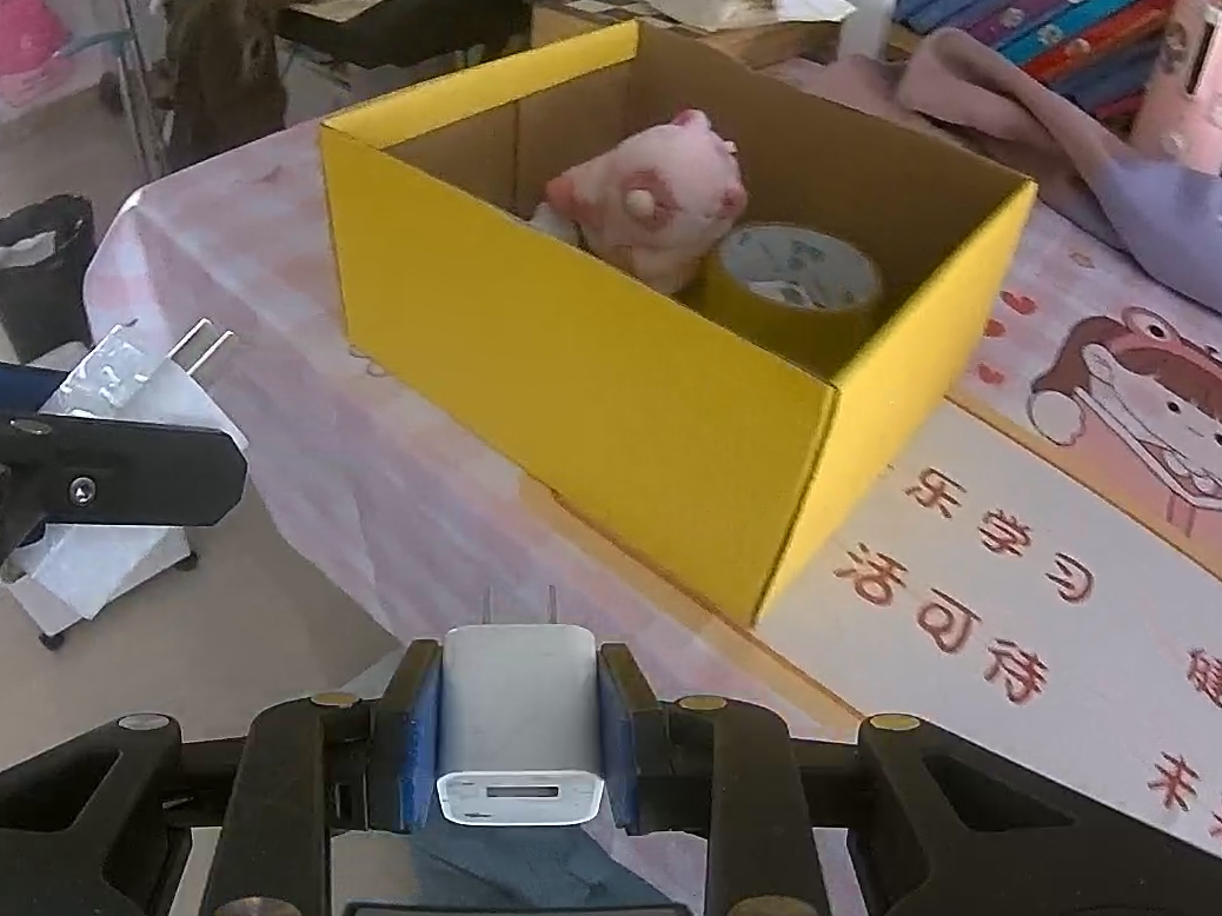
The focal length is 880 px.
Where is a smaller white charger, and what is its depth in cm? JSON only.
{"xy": [520, 718], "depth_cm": 11.8}
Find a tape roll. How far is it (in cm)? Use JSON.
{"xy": [797, 266], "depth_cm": 41.8}
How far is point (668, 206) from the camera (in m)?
0.371
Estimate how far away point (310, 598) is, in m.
1.170
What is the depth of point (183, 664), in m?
1.095
